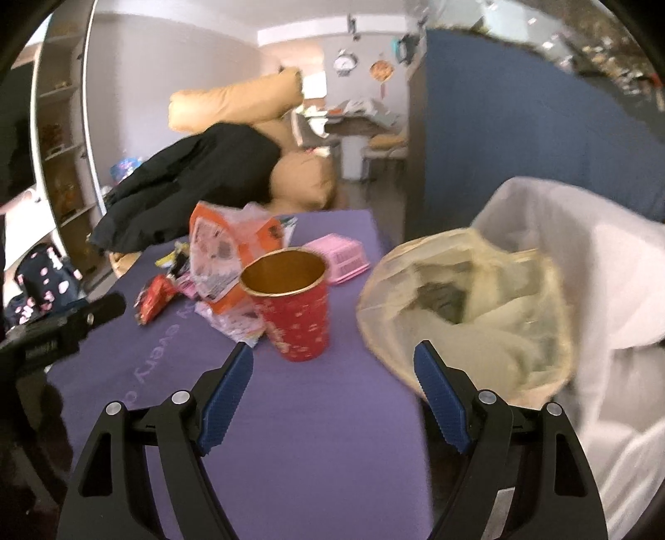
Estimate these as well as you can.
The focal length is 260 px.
Q: How much further from the lens than pixel (393, 201) is pixel (326, 62) in centimeters?
A: 84.4 centimetres
Q: How far off is pixel (166, 269) from whoever took this picture in centimeters?
A: 40.9 centimetres
Q: Estimate the distance from the camera to pixel (342, 484). I need it in centimeters.
A: 13.1 centimetres
